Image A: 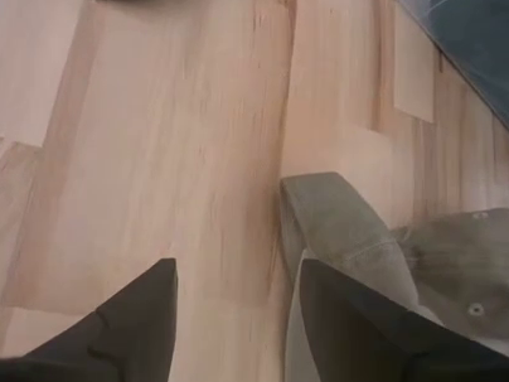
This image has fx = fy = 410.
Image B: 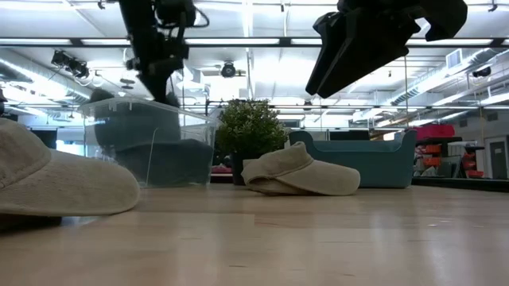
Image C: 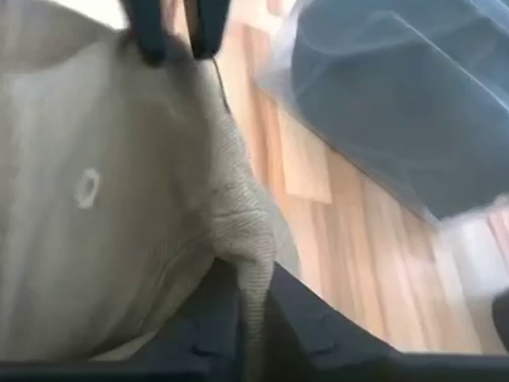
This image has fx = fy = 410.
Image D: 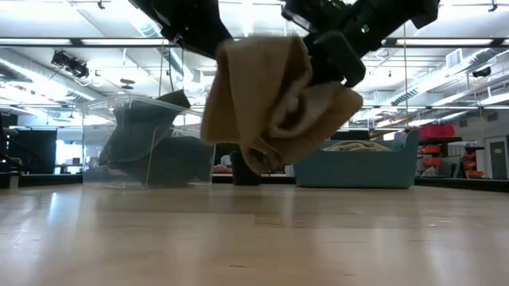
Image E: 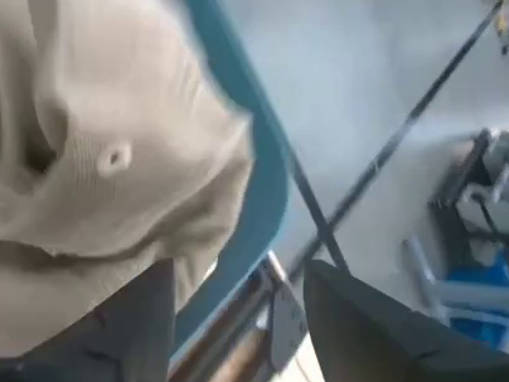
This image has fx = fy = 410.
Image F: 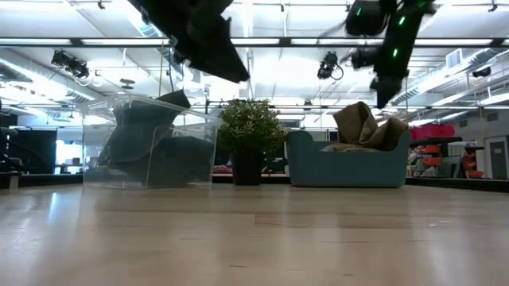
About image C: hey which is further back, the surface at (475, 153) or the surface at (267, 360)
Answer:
Of the two, the surface at (475, 153) and the surface at (267, 360), the farther is the surface at (475, 153).
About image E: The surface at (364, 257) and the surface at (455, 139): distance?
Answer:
Going straight from the surface at (364, 257) to the surface at (455, 139) covers 53.4 inches.
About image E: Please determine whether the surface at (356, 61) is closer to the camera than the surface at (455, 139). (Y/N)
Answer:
Y.
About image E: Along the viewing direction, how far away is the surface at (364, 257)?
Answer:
The camera sees the surface at (364, 257) at a depth of 81.1 inches.
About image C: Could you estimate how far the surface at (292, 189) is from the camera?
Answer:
Measured from the camera, the surface at (292, 189) is 12.0 inches away.
